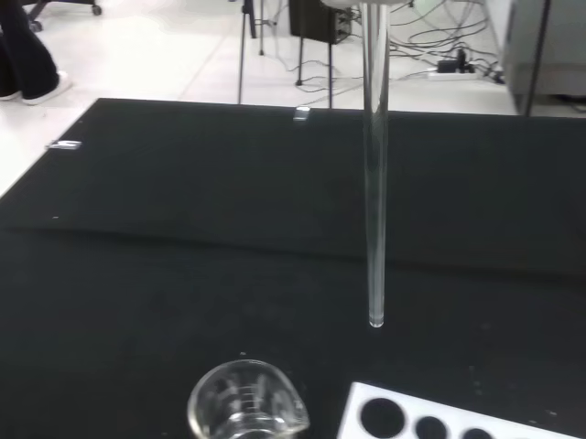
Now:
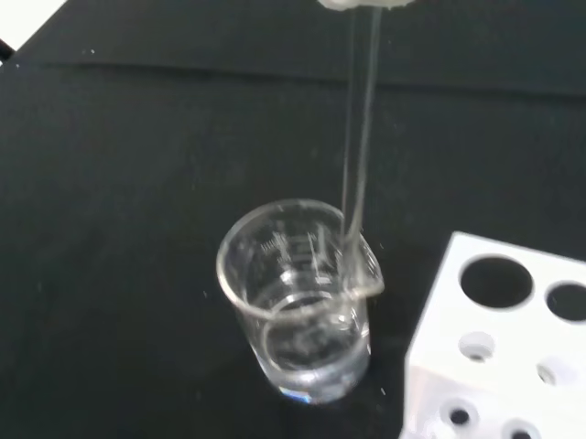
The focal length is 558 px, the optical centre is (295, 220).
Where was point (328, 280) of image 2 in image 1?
[266, 419]
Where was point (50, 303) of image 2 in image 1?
out of view
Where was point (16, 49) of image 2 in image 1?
out of view
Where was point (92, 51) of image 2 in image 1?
[56, 217]
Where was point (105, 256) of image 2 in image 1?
[76, 402]
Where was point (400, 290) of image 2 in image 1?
[320, 423]
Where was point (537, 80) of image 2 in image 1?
[414, 252]
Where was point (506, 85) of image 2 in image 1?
[392, 255]
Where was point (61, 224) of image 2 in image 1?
[36, 374]
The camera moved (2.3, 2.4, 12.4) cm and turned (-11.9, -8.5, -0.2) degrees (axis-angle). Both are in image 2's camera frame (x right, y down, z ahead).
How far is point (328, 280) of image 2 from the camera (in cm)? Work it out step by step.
Same point in image 1: (266, 419)
Lens distortion: small
Without the rotation = (266, 419) rotated by (11.9, 8.5, 0.2) degrees = (348, 296)
Shift in x = 348 - 328 = 20 px
Pixels from centre = 348 - 295 = 53 px
Depth = (focal length · move right - pixels from centre · move ahead) / shift = (558 · 2.3 - 53 · 12.4) / 20 = (1283.4 - 657.2) / 20 = 626.2 / 20 = 31.3 cm
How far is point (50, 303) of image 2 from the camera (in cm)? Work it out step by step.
Same point in image 1: out of view, so can't triangulate
Depth by eye ≈ 38.0 cm
